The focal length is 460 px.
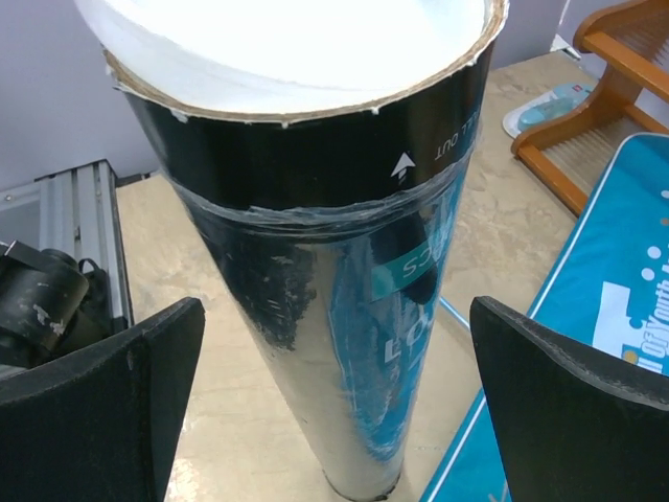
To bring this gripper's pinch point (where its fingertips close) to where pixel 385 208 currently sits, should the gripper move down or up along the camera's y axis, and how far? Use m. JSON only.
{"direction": "up", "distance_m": 0.025}

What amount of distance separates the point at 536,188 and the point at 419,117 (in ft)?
1.78

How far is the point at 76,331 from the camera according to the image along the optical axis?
0.41 m

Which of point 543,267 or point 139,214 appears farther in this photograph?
point 139,214

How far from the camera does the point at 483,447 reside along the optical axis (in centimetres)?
37.4

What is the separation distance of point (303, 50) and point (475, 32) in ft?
0.09

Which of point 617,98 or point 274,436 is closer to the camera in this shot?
point 274,436

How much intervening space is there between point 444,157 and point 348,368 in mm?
73

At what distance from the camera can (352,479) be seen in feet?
0.95

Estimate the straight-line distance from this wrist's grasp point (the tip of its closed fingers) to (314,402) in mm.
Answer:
37

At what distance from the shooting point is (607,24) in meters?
0.46

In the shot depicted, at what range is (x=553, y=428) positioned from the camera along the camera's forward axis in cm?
9.0

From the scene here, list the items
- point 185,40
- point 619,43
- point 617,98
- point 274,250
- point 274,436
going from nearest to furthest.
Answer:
1. point 185,40
2. point 274,250
3. point 274,436
4. point 619,43
5. point 617,98

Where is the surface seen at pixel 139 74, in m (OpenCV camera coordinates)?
(-0.027, -0.024, 0.064)

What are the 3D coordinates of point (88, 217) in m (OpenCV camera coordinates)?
(-0.313, -0.043, 0.580)

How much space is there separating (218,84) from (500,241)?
19.46 inches

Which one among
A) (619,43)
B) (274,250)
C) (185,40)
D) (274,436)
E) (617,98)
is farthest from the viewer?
(617,98)

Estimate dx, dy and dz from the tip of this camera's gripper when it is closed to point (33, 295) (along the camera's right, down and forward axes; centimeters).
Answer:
(-23.4, 1.7, 20.2)

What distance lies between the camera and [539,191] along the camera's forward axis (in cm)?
55.0

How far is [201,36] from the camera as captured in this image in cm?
6.2

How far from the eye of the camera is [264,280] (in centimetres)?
9.3

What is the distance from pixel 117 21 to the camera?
0.06 m

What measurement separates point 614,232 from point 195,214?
1.577 feet

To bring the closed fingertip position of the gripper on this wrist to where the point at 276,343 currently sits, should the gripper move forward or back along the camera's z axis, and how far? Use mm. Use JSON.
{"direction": "back", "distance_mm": 26}

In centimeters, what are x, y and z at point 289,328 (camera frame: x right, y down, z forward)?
(-1.1, 1.9, 11.0)

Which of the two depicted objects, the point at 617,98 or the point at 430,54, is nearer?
the point at 430,54

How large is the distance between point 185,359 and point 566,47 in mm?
826
